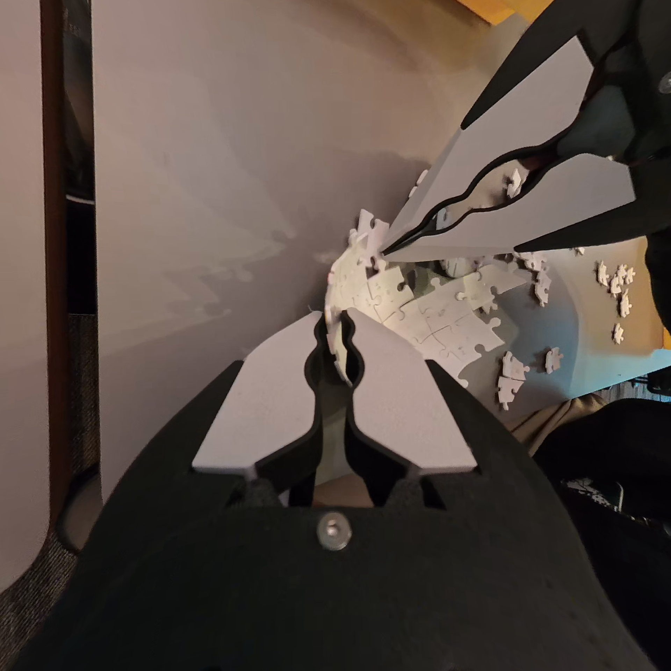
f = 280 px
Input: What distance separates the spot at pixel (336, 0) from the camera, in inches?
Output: 5.7
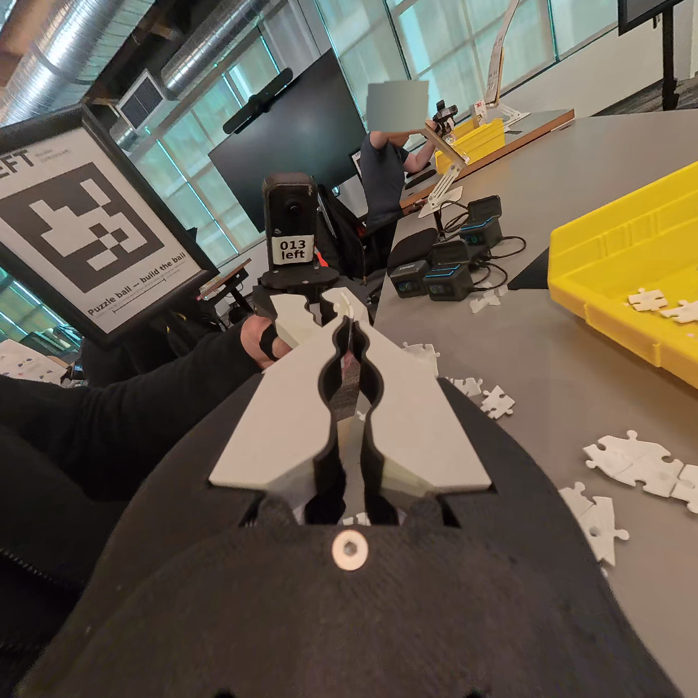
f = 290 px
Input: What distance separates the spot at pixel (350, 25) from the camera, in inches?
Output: 141.1
